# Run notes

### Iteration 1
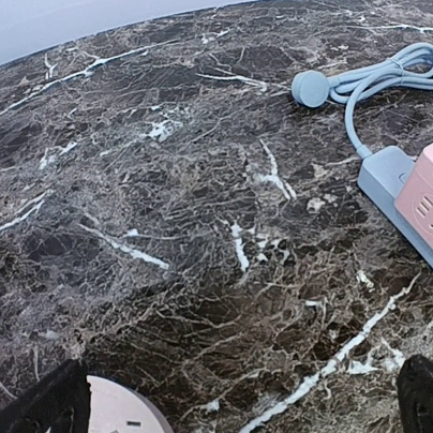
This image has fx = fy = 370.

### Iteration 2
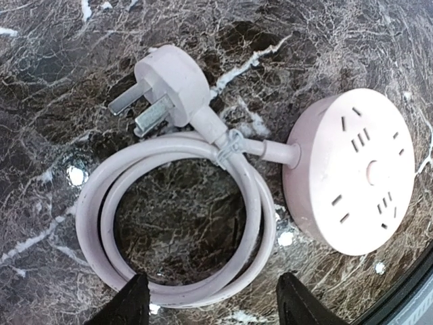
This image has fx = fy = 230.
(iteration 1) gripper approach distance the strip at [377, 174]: 192 mm.
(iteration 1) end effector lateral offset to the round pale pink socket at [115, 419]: 71 mm to the left.
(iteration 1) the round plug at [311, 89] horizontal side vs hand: Right.
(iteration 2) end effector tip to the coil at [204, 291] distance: 28 mm.
